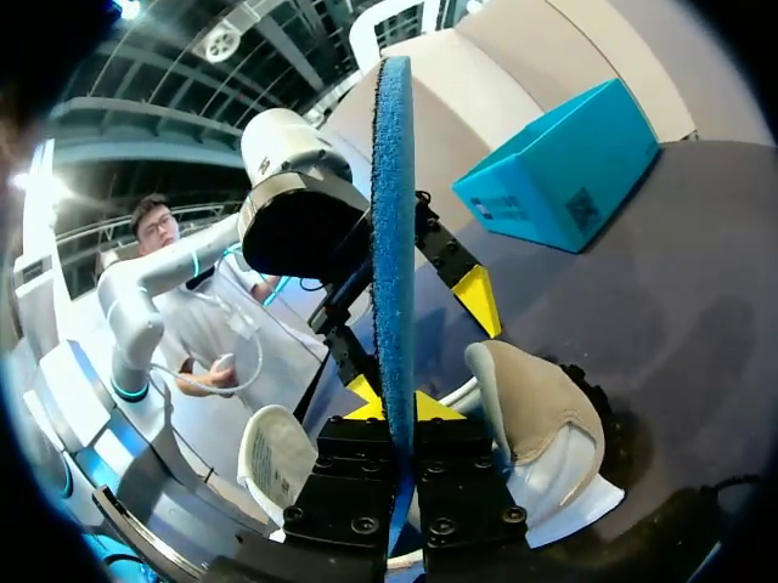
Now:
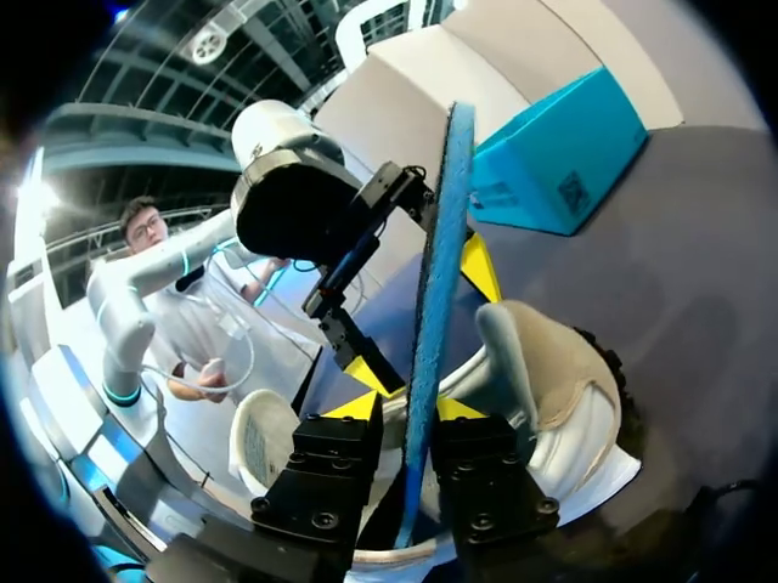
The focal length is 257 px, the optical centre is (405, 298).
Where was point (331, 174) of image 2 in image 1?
[335, 197]
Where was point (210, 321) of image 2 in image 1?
[220, 319]
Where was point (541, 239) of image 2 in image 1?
[549, 255]
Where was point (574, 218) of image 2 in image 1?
[582, 234]
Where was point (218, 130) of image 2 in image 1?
[231, 128]
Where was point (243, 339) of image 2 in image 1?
[252, 339]
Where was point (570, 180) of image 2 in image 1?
[579, 197]
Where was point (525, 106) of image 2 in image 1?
[539, 114]
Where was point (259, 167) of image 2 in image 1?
[265, 190]
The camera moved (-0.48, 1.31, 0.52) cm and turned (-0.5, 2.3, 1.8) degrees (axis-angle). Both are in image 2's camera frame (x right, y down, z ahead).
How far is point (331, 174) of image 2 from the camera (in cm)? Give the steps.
Same point in image 1: (335, 197)
Lens distortion: too large to triangulate
Estimated depth ~ 13.9 cm
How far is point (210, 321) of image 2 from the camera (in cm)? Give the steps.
Same point in image 1: (220, 319)
Lens distortion: too large to triangulate
Estimated depth ~ 64.9 cm
